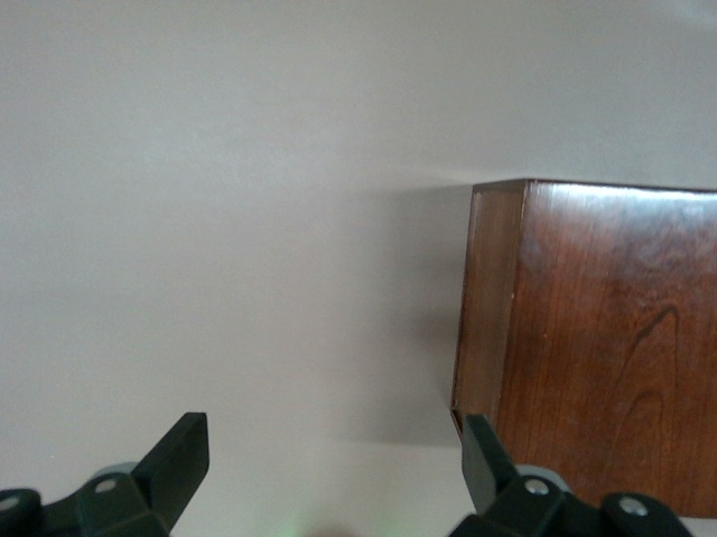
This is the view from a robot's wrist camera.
Input: Do you know how far the fingertips are from the dark wooden box at (586, 358)? Give it in cm.
Output: 35.7 cm
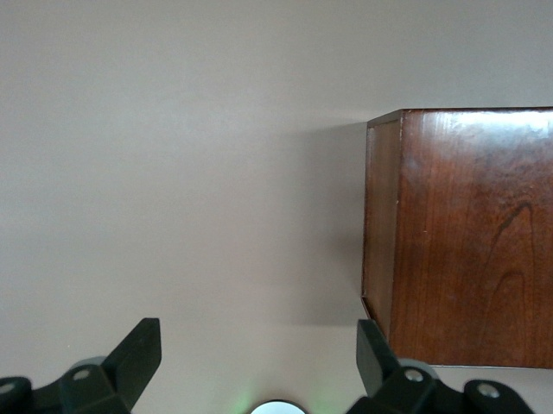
Input: Do you know how far the fingertips are from the dark wooden box at (458, 249)? Give it in cm.
Output: 35.5 cm
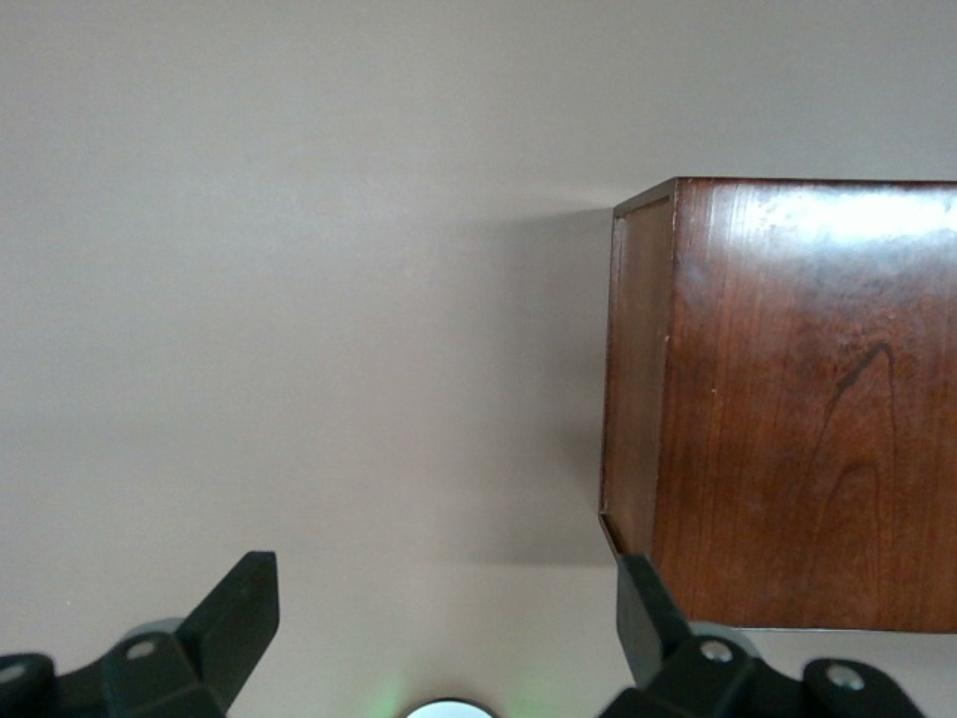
Input: Do you know how far the fingertips are from the dark wooden box at (779, 455)? Give it in cm.
Output: 35.3 cm
